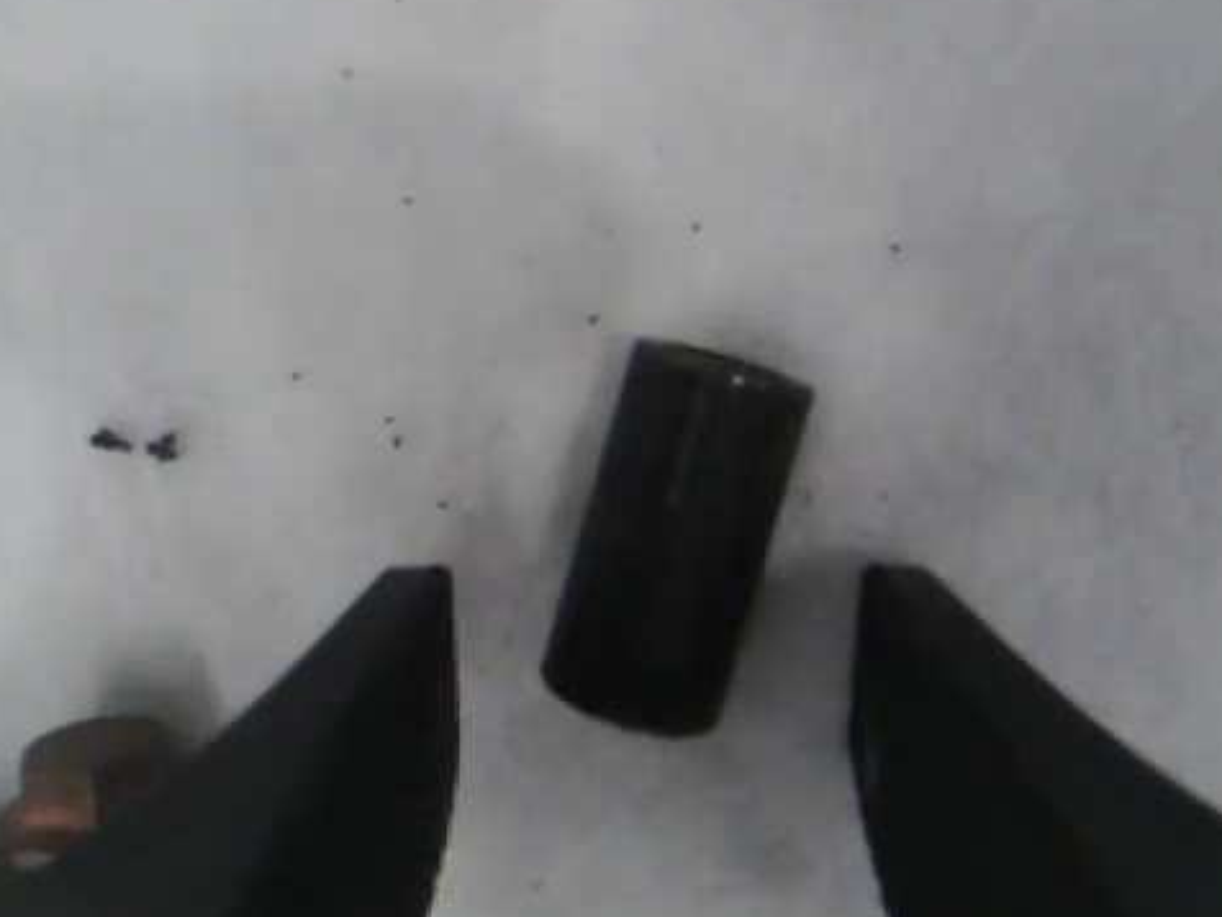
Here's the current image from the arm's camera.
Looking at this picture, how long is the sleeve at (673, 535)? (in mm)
34 millimetres
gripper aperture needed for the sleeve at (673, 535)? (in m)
0.017 metres
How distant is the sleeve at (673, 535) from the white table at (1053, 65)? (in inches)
2.2 inches
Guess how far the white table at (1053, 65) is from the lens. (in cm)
11.9 centimetres
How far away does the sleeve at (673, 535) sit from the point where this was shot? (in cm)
11.2 centimetres
